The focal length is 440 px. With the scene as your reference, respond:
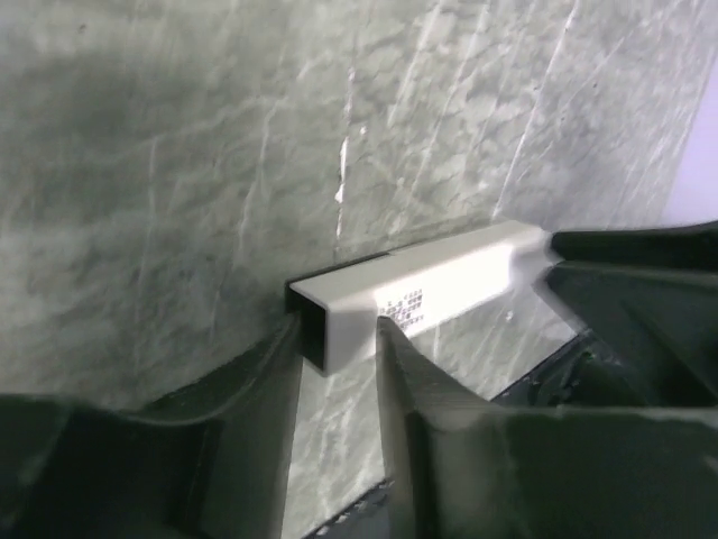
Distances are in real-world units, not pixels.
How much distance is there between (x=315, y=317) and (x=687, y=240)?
18.6cm

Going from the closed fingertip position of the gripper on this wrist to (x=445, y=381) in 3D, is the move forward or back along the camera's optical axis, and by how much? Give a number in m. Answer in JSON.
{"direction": "back", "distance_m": 0.058}

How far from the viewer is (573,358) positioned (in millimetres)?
444

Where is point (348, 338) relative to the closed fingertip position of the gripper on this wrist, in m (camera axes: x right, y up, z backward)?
(0.003, -0.005, 0.001)

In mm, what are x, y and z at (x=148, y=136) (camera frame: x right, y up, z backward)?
(-52, 34, -109)

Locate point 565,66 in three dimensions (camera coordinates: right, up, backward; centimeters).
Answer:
(12.1, 12.0, -25.3)

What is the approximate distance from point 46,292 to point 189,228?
0.038m

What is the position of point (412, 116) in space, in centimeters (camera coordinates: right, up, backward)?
(2.2, 6.2, -17.4)

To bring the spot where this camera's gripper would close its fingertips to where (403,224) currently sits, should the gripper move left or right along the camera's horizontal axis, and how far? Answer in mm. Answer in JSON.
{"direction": "right", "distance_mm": 26}

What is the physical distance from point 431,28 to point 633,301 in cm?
13.8

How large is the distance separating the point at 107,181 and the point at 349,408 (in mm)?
146

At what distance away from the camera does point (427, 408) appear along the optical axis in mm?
74

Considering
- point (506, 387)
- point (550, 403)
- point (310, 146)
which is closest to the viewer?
point (310, 146)

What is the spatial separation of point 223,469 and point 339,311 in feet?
0.251

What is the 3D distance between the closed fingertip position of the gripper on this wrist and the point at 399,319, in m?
0.026

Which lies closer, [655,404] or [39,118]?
[39,118]

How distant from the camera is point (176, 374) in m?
0.136

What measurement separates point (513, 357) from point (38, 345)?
0.317 metres

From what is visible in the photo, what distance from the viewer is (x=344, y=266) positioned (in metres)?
0.175

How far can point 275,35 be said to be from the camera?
0.124 m

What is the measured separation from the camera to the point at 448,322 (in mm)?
250

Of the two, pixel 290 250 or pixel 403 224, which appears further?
pixel 403 224

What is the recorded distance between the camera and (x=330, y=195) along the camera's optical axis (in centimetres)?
15.7

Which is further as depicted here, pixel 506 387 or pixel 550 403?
pixel 550 403

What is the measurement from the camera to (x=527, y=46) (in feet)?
0.717

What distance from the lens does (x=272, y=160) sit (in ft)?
0.446

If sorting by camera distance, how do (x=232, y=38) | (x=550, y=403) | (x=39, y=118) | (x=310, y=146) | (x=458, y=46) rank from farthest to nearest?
(x=550, y=403)
(x=458, y=46)
(x=310, y=146)
(x=232, y=38)
(x=39, y=118)
